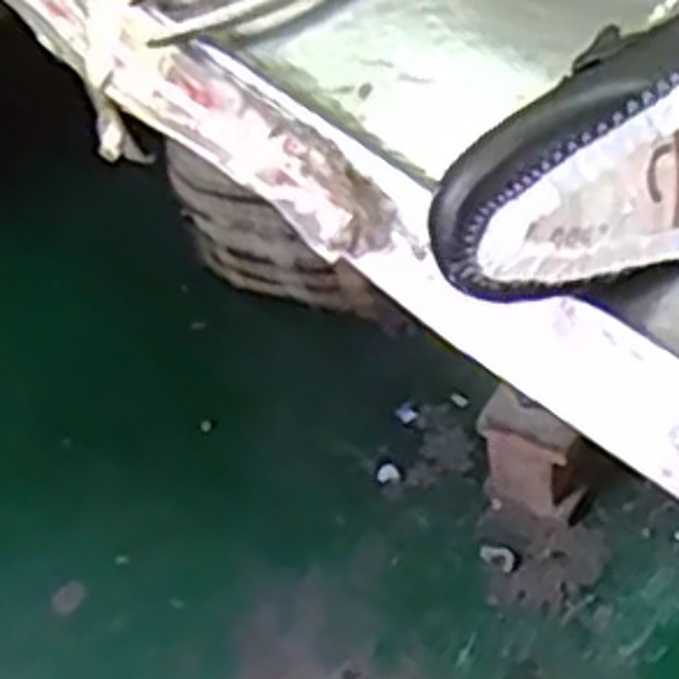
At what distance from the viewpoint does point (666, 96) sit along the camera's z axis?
475 mm

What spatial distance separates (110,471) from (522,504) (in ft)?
1.423

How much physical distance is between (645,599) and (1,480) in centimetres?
66.1

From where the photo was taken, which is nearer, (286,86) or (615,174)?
(615,174)

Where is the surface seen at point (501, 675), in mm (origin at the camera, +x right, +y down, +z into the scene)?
(145, 302, 1178)

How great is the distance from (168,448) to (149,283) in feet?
0.683

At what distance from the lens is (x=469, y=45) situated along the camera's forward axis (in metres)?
0.643

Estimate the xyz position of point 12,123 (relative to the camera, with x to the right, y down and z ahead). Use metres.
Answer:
(-0.379, -0.253, 1.656)

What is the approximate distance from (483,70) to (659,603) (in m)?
0.711

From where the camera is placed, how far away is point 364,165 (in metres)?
0.606

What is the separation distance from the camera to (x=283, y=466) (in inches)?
54.47

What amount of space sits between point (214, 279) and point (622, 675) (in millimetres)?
645

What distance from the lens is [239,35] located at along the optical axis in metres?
0.674

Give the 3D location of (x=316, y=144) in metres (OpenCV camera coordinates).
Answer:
(-0.009, -0.088, 0.612)

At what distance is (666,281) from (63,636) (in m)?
0.892

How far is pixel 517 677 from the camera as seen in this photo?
1.176m

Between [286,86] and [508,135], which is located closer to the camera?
[508,135]

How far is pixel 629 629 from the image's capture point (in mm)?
1187

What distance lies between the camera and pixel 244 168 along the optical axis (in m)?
0.657

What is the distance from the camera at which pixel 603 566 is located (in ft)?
4.041
